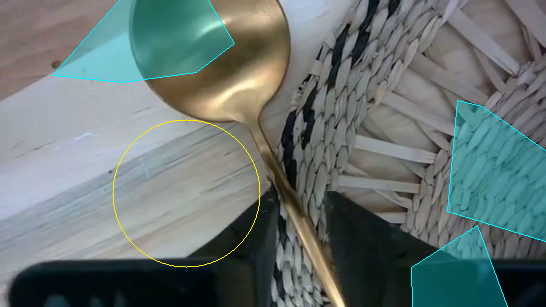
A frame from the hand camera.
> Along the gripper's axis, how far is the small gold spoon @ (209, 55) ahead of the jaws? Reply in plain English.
Ignoring sideways offset, the small gold spoon @ (209, 55) is ahead of the fingertips along the approach axis by 0.3 inches.
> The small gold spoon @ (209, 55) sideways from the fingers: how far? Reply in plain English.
Taken left-right from the claw, the small gold spoon @ (209, 55) is located 1.3 inches to the left.
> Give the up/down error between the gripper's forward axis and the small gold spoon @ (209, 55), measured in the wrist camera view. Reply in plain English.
In the eye-in-hand camera, the up/down gap between the gripper's aim and the small gold spoon @ (209, 55) is 2.2 inches up.
